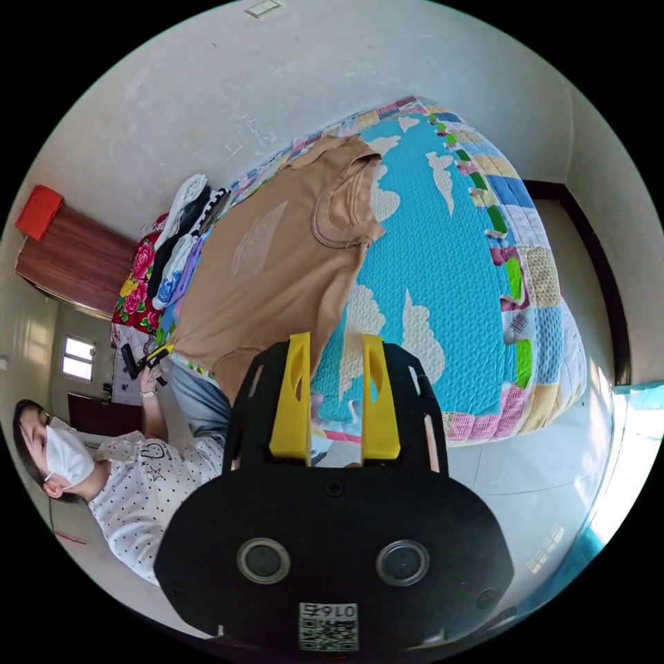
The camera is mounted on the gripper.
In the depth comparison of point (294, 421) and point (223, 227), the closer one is point (294, 421).
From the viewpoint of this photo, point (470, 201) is 18.8 cm away.
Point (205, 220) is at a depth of 79.9 cm.
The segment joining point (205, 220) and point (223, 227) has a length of 31.9 cm.
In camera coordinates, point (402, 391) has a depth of 7.9 cm.
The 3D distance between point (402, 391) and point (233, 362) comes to 35.5 cm.
